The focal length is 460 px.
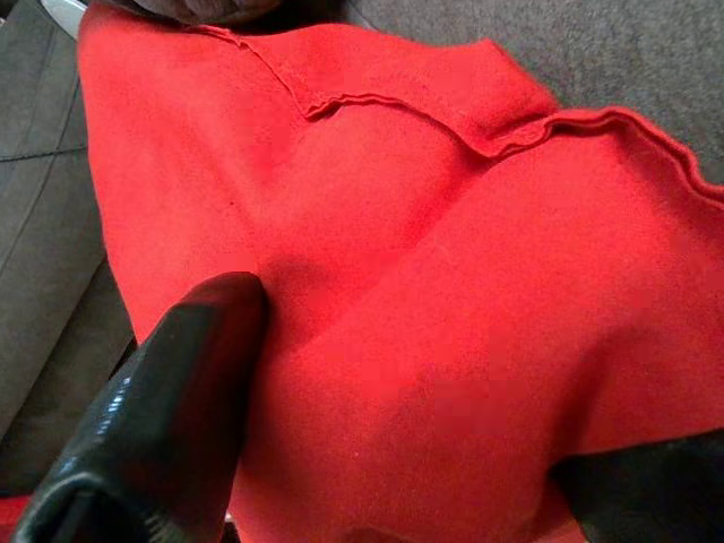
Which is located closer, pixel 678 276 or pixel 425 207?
pixel 678 276

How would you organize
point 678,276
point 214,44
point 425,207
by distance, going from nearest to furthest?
point 678,276
point 425,207
point 214,44

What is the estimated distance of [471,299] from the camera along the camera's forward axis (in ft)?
0.22

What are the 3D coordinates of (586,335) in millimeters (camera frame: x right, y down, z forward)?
(30, 10, 60)

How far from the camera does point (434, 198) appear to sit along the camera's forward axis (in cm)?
8.0

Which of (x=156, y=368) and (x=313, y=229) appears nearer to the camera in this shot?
(x=156, y=368)

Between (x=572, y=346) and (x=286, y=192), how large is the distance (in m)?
0.07

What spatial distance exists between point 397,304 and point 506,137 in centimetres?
3.4

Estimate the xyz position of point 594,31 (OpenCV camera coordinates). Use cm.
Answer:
(4.1, -4.0, 7.9)

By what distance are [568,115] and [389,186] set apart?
0.104 feet

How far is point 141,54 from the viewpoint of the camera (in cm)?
15.4

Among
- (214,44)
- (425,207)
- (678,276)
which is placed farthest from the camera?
(214,44)

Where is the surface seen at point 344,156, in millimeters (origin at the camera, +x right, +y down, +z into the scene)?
(-3, -22, 94)

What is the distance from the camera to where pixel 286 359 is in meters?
0.08

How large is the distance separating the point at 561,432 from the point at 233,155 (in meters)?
0.09

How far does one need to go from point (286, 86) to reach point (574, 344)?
9.1cm

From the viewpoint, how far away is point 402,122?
90 mm

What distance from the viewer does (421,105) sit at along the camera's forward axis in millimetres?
87

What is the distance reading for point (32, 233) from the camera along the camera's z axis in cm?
68.3

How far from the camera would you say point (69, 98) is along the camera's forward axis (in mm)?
640

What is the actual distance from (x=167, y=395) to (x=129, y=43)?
0.15m

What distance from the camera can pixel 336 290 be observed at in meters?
0.09

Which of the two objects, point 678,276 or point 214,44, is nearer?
point 678,276
